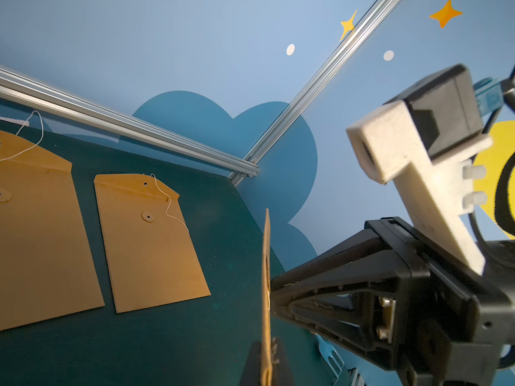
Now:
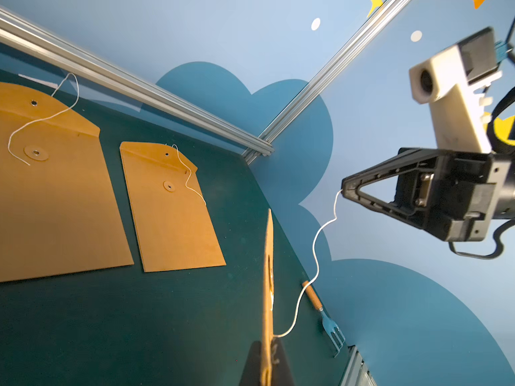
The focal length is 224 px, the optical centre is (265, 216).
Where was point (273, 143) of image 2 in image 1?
[258, 164]
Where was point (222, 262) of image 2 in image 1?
[207, 292]
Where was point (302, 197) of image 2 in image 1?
[291, 215]
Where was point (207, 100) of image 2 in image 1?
[188, 127]
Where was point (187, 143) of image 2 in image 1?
[169, 170]
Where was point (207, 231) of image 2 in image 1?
[189, 260]
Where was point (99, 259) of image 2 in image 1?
[65, 304]
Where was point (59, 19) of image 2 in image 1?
[27, 58]
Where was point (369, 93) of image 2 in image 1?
[348, 111]
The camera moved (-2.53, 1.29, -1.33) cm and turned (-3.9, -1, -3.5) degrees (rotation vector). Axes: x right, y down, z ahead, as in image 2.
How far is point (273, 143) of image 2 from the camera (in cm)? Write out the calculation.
In image 1: (258, 164)
Lens distortion: small
Without the rotation = (258, 164) rotated by (3.9, 1, 3.5) degrees = (266, 147)
Parallax in x = 266 - 273 = -7 px, too small to triangulate
Estimated depth ≈ 80.1 cm
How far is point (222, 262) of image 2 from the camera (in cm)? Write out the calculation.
In image 1: (207, 292)
Lens distortion: small
Without the rotation = (207, 292) rotated by (3.9, 1, 3.5) degrees = (208, 272)
Parallax in x = 208 - 222 = -14 px
Pixels from centre = 208 - 265 = -57 px
Depth = (focal length · move right - pixels from centre · move ahead) / parallax = (224 · (-2.53) - (-57) · (-1.33)) / (-14) = (-566.72 - 75.81) / (-14) = -642.53 / (-14) = 45.9 cm
